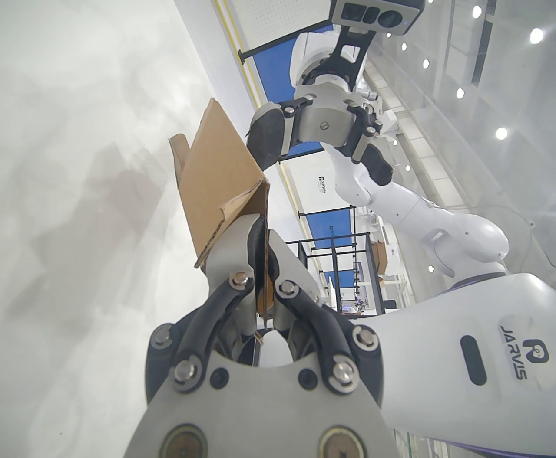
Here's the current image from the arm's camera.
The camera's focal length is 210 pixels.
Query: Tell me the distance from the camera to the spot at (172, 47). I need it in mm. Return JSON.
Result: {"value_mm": 328}
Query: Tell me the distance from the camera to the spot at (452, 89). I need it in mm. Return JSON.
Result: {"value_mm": 3838}
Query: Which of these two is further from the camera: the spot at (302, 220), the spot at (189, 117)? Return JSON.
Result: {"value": "spot at (302, 220)"}
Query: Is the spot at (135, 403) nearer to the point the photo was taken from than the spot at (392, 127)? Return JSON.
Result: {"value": true}
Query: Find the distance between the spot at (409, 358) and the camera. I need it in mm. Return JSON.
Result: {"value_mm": 343}
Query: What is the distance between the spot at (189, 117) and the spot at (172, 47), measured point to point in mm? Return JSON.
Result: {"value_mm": 112}
